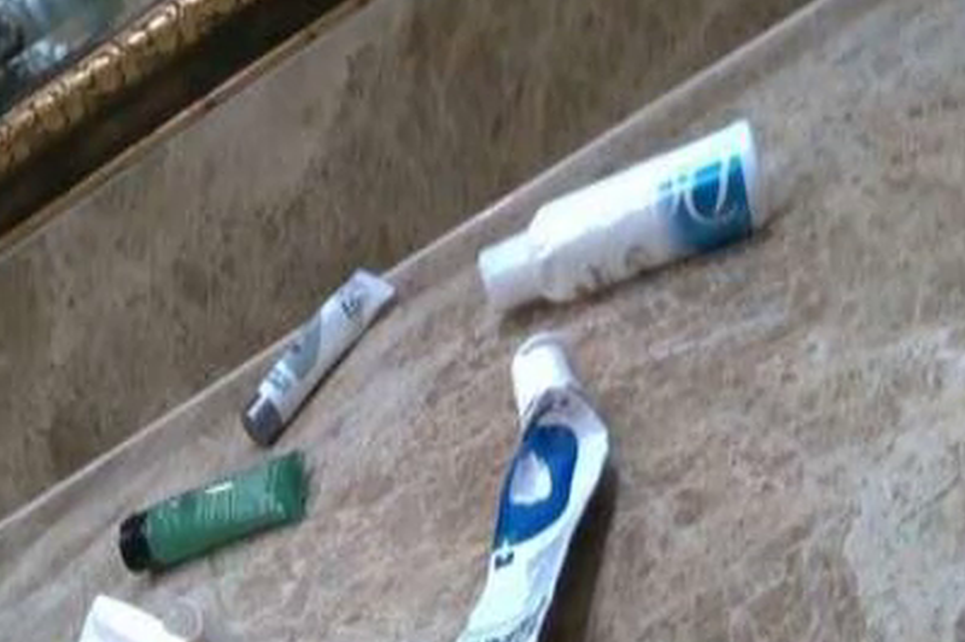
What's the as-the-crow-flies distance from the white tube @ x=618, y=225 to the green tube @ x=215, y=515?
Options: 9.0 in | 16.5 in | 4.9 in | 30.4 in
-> 9.0 in
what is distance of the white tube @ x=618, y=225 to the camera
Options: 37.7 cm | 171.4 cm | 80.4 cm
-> 37.7 cm
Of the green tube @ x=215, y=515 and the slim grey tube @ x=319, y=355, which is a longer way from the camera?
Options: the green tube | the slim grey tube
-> the slim grey tube
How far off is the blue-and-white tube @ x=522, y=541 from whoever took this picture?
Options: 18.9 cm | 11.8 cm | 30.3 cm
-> 30.3 cm
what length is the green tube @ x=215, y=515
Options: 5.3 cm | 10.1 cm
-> 10.1 cm
